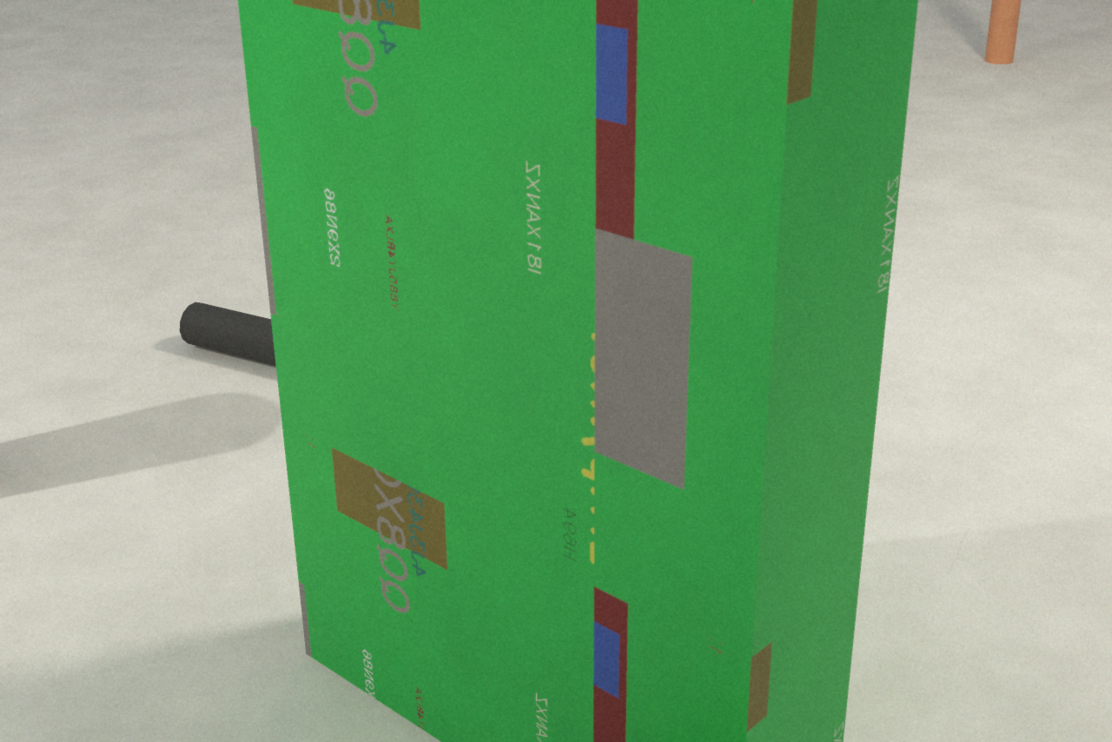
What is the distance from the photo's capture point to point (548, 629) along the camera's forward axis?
0.44m

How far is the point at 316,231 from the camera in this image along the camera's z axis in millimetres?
454

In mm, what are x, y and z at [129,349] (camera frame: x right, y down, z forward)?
(-246, -12, 812)

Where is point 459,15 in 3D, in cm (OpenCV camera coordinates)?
(-2.6, -9.5, 37.7)

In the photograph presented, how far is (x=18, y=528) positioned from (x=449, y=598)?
0.27 metres

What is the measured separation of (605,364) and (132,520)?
1.114 feet

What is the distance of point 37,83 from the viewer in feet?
4.52

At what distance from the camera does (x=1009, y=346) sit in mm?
806

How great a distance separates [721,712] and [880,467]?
310 millimetres

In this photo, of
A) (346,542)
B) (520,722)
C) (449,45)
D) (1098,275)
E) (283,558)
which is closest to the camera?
(449,45)

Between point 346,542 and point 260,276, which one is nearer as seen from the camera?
point 346,542

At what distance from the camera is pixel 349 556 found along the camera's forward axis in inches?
19.88

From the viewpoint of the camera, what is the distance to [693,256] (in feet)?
1.14

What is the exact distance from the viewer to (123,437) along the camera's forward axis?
0.72m

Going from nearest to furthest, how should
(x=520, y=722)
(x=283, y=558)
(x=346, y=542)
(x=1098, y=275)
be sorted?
(x=520, y=722) < (x=346, y=542) < (x=283, y=558) < (x=1098, y=275)

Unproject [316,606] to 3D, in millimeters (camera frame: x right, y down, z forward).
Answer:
(-91, 89, 533)

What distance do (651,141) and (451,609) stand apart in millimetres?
195

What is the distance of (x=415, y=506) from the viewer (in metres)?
0.47

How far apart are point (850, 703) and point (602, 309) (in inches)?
8.82

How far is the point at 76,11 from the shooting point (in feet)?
5.56

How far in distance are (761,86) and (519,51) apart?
0.08 m

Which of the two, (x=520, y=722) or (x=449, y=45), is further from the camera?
(x=520, y=722)
